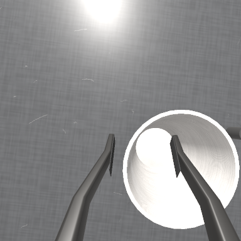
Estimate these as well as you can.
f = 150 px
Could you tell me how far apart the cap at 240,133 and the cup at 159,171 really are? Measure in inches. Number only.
4.8
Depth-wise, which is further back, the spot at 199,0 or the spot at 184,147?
spot at 199,0
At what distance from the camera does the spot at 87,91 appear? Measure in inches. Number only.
9.1
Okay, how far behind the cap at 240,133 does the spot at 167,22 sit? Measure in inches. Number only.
1.5
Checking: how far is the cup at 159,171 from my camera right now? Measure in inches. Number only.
8.2
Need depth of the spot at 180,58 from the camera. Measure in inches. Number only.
9.0
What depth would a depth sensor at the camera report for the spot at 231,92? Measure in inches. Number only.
8.8
